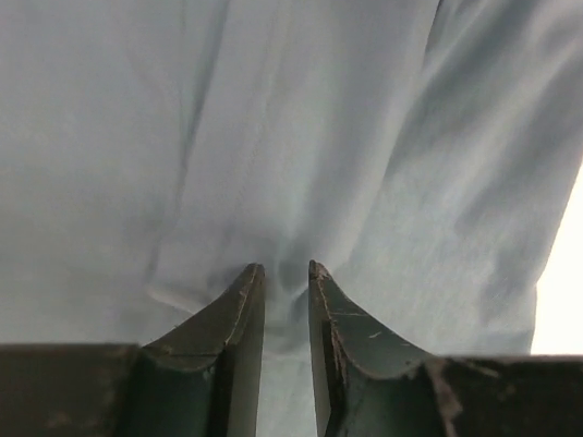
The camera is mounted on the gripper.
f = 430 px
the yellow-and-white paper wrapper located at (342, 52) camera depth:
yellow-and-white paper wrapper not found
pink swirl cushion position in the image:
no pink swirl cushion visible
